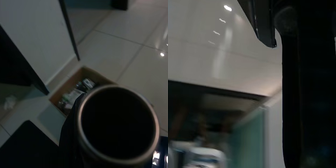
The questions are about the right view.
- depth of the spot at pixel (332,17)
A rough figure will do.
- I'd say 7 centimeters.
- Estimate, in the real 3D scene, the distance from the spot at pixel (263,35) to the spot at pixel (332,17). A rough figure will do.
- Roughly 3 centimeters.
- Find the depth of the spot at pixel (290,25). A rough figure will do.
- I'd estimate 7 centimeters.
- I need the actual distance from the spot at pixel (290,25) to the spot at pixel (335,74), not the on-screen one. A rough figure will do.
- Approximately 2 centimeters.
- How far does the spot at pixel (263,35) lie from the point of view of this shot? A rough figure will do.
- The depth is 8 centimeters.
